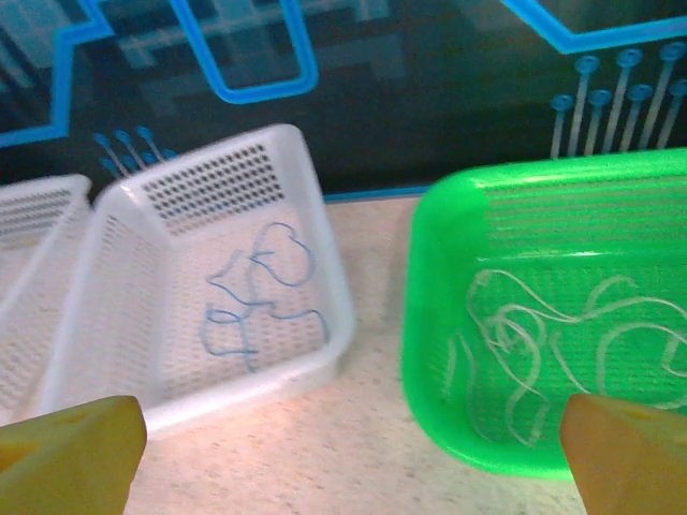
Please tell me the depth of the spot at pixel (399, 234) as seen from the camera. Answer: 50.1 cm.
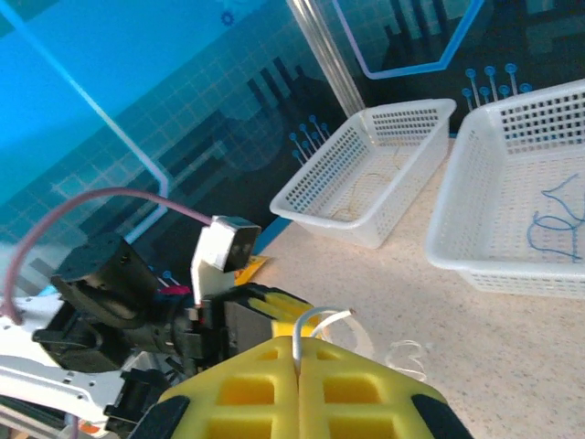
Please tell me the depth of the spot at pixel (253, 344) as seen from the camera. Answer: 26.4 cm.
